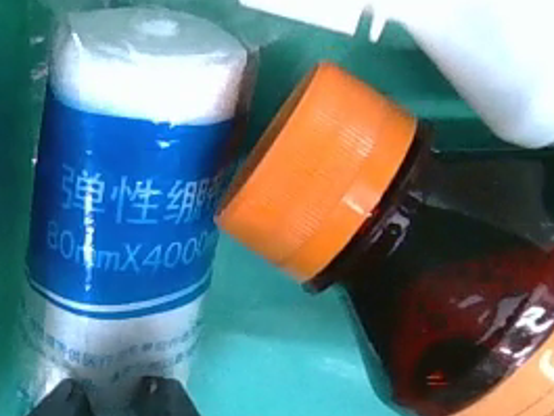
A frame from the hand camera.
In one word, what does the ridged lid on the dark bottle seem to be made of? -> Plastic
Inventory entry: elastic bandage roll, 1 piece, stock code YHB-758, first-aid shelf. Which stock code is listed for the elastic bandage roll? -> YHB-758
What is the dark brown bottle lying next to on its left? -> The bottle is lying next to a wrapped bandage roll.
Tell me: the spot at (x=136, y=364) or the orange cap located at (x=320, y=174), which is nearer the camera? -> The orange cap located at (x=320, y=174).
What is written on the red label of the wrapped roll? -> The roll's label is blue, not red.
